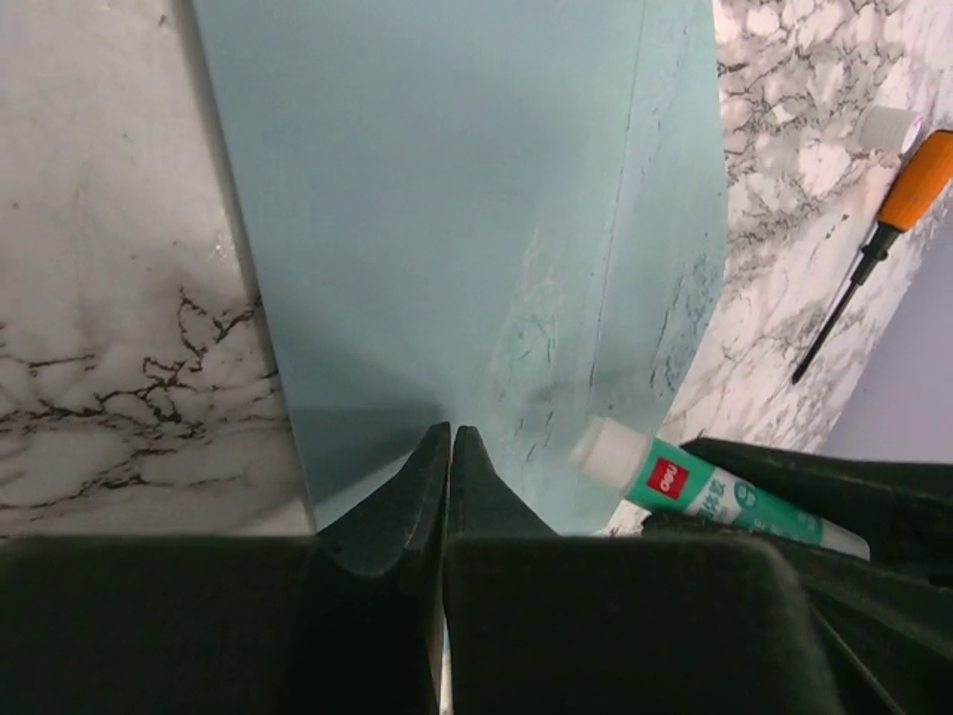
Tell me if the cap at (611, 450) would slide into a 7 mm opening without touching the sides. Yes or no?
No
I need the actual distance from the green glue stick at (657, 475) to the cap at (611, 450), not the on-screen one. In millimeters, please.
13 mm
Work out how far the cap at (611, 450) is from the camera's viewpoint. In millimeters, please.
155 mm
